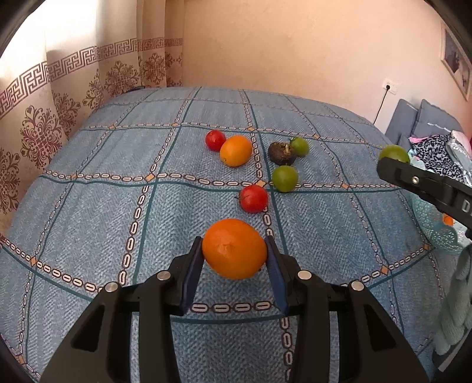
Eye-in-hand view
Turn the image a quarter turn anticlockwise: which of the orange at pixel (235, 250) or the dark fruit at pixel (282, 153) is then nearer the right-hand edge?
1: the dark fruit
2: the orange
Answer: 2
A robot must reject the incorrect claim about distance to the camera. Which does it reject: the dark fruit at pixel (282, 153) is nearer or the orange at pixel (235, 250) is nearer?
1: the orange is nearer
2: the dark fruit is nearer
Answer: 2
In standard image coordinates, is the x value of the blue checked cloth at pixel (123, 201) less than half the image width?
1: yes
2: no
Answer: 1
